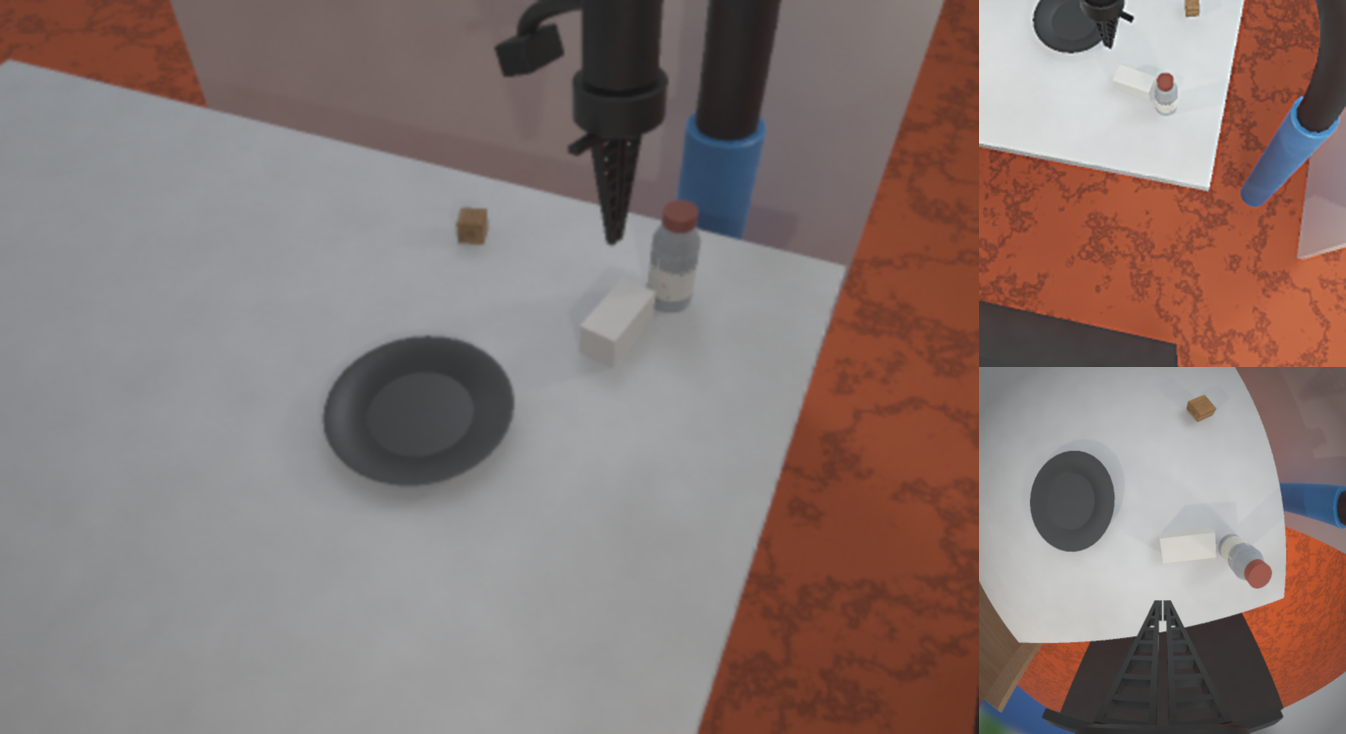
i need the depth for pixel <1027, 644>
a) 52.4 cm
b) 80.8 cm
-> b
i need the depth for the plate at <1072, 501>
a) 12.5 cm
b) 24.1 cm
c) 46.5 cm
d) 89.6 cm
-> b
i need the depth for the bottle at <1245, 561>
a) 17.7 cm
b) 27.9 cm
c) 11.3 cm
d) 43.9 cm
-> a
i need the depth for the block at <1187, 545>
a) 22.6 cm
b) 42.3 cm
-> a
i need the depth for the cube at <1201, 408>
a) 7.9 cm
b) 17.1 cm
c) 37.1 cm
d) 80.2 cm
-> b
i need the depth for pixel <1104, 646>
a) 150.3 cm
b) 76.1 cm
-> b
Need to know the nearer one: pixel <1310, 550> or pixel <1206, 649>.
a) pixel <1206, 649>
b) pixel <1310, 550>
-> a
